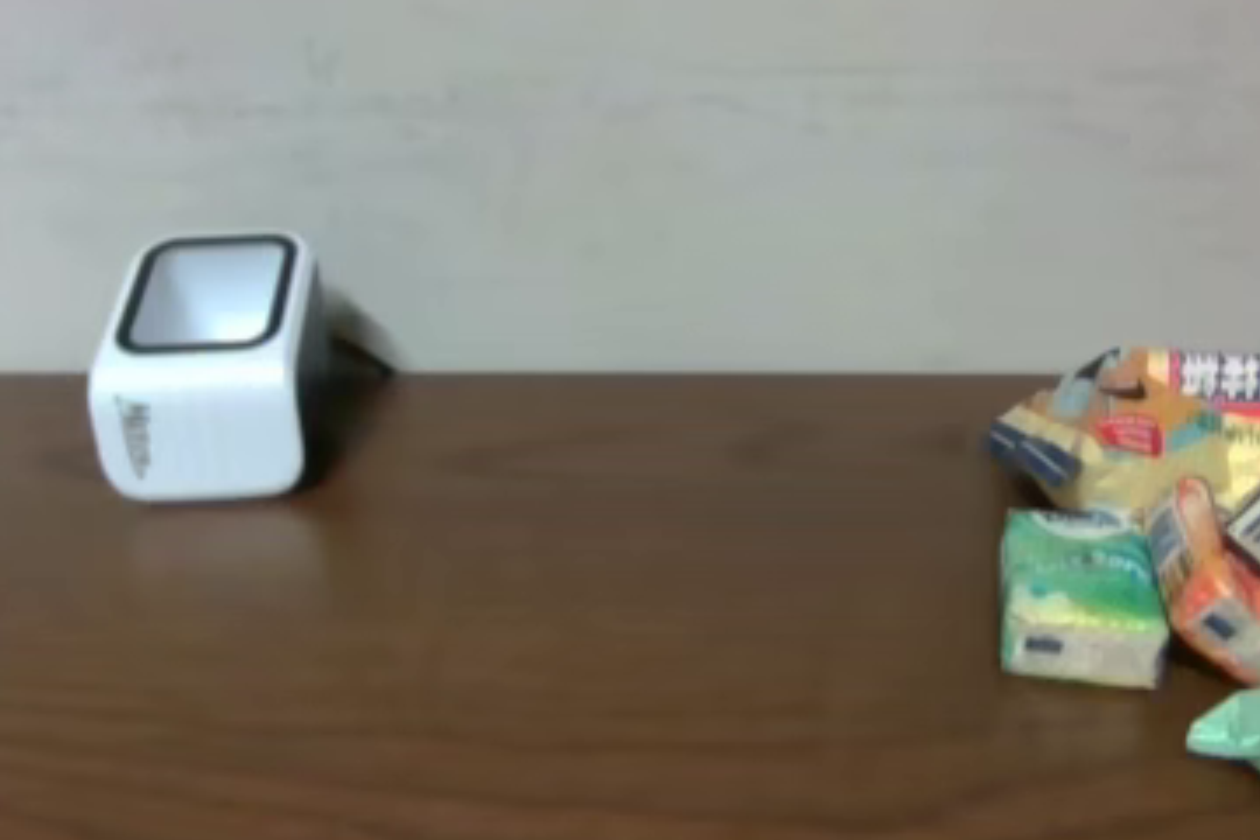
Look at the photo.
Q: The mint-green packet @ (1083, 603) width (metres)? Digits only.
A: 0.052
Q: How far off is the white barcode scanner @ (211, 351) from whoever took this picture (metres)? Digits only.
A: 0.478
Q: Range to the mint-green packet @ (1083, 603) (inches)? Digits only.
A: 15.0
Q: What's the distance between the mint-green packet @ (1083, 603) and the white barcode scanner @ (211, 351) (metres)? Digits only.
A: 0.361
